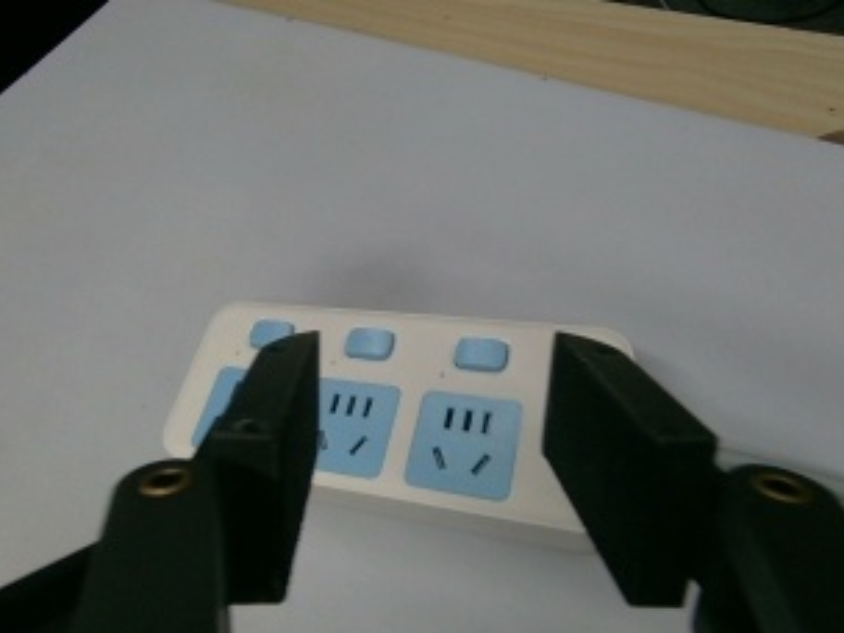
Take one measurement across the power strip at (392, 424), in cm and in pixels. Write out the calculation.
Actual size ≈ 6.7 cm
Opposite edges: (379, 495), (413, 315)
Size in pixels = √((413 − 379)² + (495 − 315)²) = 183 px
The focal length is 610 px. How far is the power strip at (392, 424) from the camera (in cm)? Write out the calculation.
Distance = focal length × actual size ÷ size in pixels = 610 × 6.7 ÷ 183 = 22.3 cm
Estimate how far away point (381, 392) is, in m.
0.214
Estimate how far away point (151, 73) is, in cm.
43.6
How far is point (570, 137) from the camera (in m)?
0.291
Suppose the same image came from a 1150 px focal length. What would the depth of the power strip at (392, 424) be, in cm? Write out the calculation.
Distance = focal length × actual size ÷ size in pixels = 1150 × 6.7 ÷ 183 = 42.1 cm
